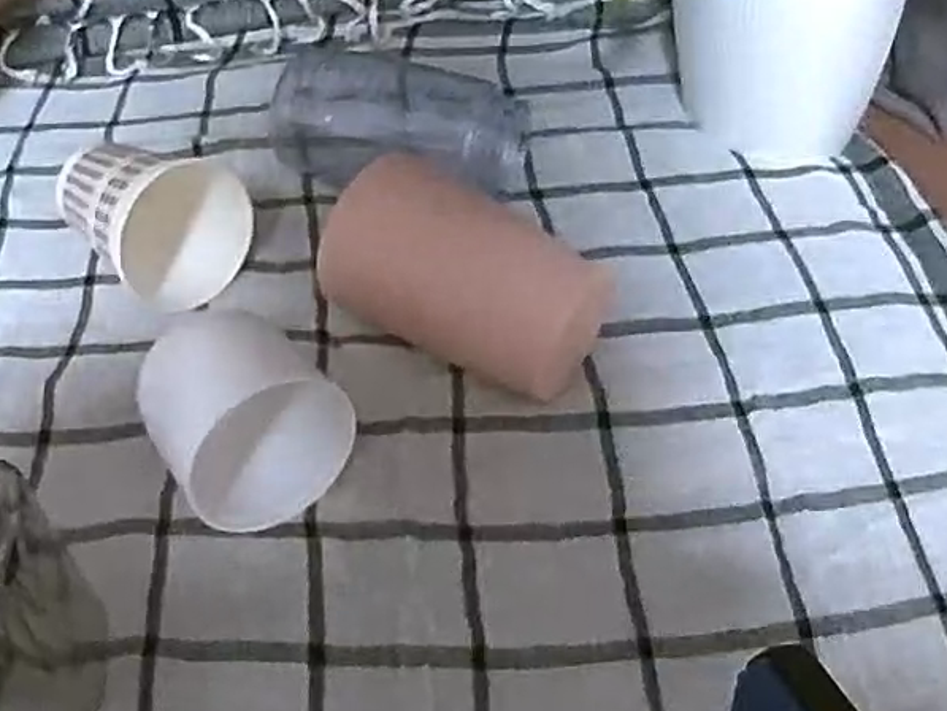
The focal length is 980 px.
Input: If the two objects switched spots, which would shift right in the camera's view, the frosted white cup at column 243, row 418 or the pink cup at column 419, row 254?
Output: the frosted white cup
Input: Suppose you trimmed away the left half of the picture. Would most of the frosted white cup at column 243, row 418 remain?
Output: no
